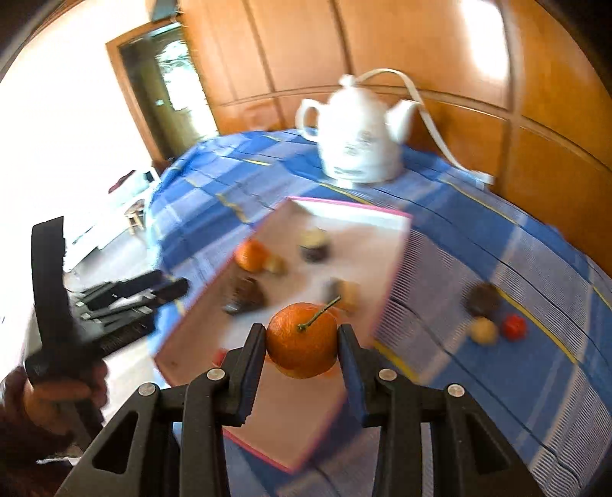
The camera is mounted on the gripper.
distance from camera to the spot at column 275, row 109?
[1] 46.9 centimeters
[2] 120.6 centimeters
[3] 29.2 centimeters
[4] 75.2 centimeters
4
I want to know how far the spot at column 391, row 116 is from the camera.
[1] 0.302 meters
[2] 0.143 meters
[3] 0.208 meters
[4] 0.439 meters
1
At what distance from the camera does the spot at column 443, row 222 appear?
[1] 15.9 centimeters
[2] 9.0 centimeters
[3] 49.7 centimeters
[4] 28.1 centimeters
4
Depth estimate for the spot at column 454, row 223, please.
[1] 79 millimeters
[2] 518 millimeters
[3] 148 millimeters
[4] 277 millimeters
4
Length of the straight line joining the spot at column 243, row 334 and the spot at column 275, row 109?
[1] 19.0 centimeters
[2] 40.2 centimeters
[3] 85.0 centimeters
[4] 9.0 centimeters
3
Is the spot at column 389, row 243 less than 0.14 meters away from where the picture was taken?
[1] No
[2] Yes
1
